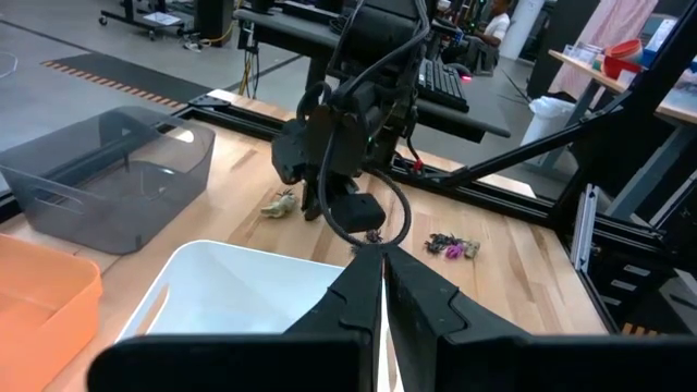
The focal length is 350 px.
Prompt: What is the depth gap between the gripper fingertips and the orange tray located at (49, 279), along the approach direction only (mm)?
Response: 158

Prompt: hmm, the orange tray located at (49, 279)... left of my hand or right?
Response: left

